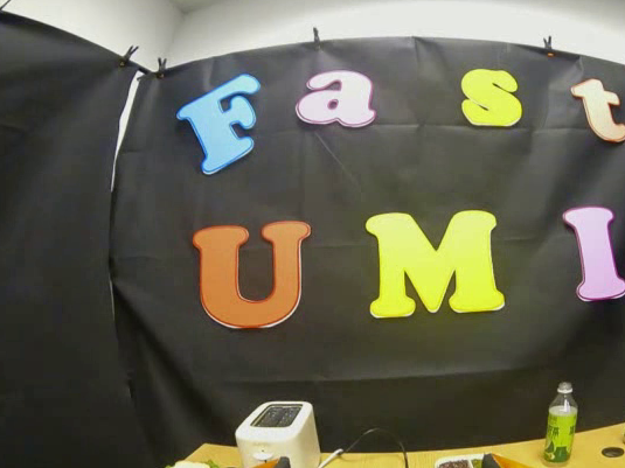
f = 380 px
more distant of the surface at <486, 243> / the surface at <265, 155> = surface at <265, 155>
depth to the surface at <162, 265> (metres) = 0.971
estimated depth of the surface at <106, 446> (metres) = 0.699
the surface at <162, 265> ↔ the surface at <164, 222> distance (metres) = 0.138
